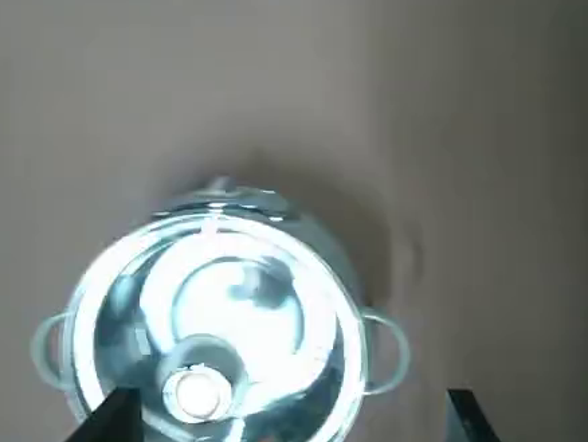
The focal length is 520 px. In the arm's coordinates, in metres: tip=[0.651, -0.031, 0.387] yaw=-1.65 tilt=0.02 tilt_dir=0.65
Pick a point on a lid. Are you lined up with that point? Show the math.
Lid: at (207, 311)
Going straight down, the gripper lands at: (327, 242)
Offset right in the image ≈ -0.113 m
Offset up in the image ≈ -0.064 m
Image right, in the arm's axes = (cos(yaw), sin(yaw)) = (cos(-1.65), sin(-1.65)) = (-0.079, -0.997)
Image up, in the arm's axes = (-sin(yaw), cos(yaw)) = (0.997, -0.079)
Move = offset right · image right + offset up · image up = -0.113 · (-0.079, -0.997) + (-0.064) · (0.997, -0.079) = (-0.055, 0.118) m
New position = tip + move = (0.651, -0.031) + (-0.055, 0.118) = (0.596, 0.087) m
Length of the move = √((-0.055)² + 0.118²) = 0.130 m
Lined up (within 0.02 m)? 0.130 ≥ 0.02, so no
